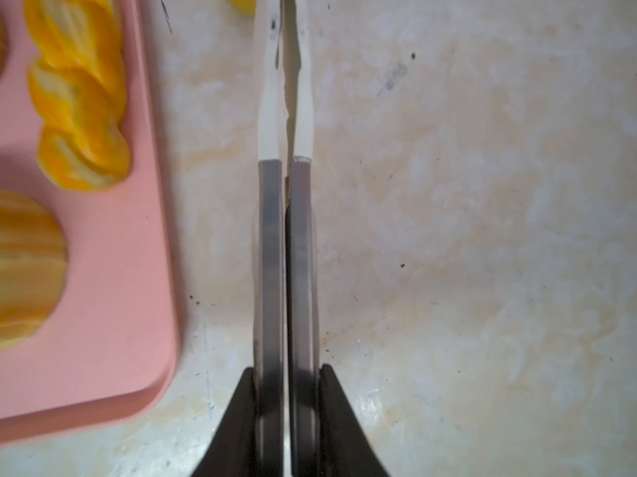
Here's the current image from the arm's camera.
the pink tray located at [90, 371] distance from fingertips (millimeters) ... 131
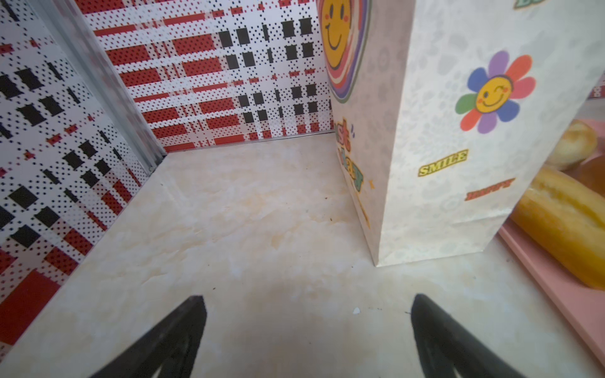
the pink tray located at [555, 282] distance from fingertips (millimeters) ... 229
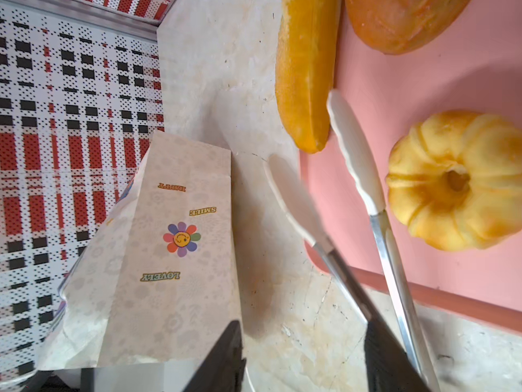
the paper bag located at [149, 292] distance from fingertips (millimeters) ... 231
